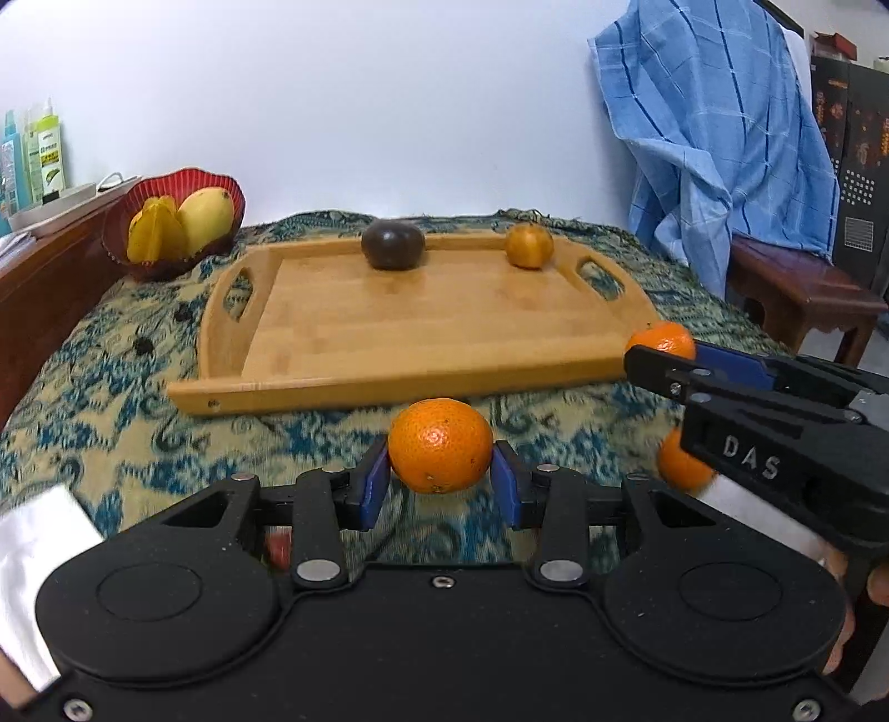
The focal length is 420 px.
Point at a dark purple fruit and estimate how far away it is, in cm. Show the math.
Pixel: (390, 244)
Edges: (361, 244), (424, 244)
Apparent span = 424 - 361 = 63 px
Real span ~ 6.4 cm
Distance = focal length * real span / apparent span = 420 * 6.4 / 63 = 42.7 cm
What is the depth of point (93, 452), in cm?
20.3
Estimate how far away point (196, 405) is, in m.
0.228
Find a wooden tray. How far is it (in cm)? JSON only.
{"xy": [328, 332], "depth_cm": 31.5}
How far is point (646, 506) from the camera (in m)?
0.078
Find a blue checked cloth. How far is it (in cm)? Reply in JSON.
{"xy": [705, 101], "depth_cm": 53.4}
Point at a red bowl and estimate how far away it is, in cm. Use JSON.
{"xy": [180, 184], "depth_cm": 52.9}
